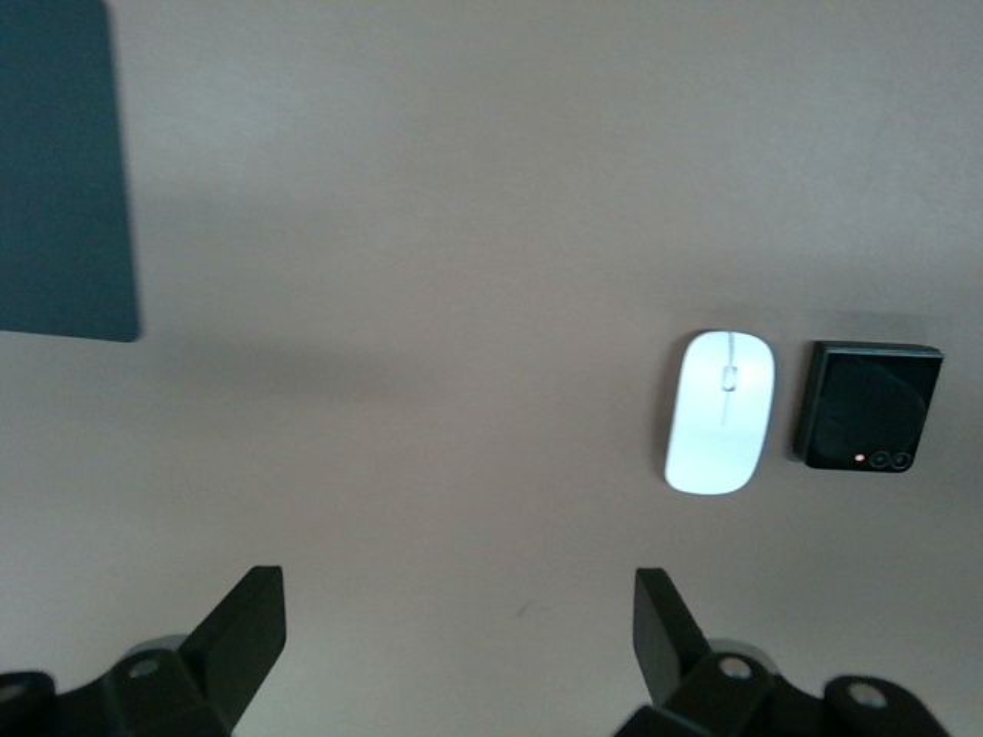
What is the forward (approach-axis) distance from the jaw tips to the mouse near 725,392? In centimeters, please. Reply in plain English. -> Only counting the approach direction, the mouse near 725,392 is forward of the fingertip plane by 20.6 centimetres.
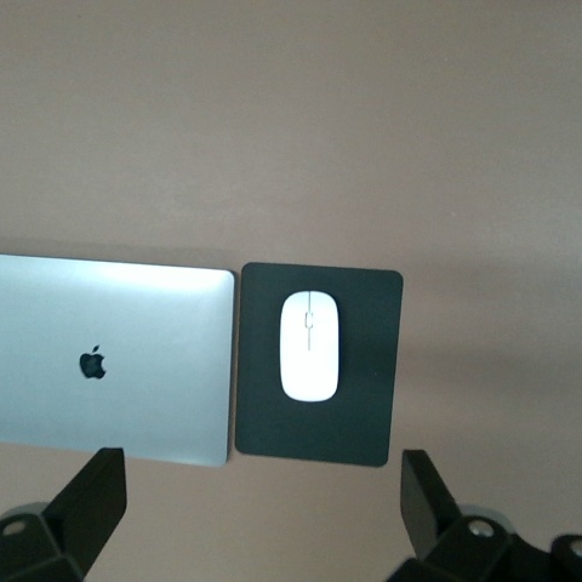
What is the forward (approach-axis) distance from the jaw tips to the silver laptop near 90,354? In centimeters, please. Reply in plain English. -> Only counting the approach direction, the silver laptop near 90,354 is forward of the fingertip plane by 33.4 centimetres.
